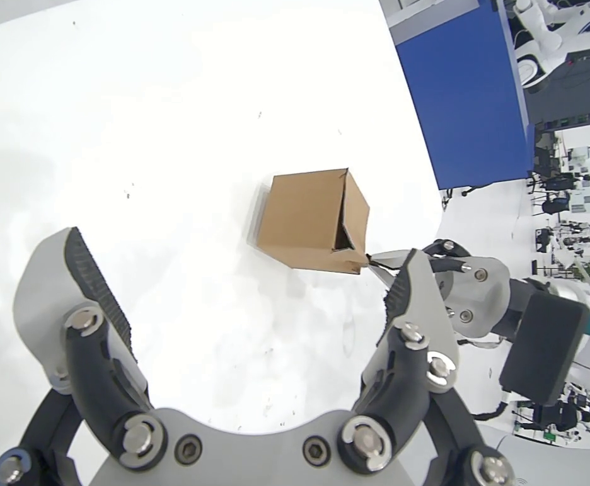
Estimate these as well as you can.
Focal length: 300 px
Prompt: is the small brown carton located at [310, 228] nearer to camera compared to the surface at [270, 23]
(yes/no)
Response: yes

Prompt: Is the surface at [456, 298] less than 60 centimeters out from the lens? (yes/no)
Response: yes

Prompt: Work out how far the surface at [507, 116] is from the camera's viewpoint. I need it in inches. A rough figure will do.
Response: 41 inches

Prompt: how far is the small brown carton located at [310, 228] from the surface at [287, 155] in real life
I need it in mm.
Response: 122 millimeters

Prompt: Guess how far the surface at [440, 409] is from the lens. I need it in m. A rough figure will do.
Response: 0.08 meters

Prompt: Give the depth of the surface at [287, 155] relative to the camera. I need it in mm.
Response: 364 millimeters

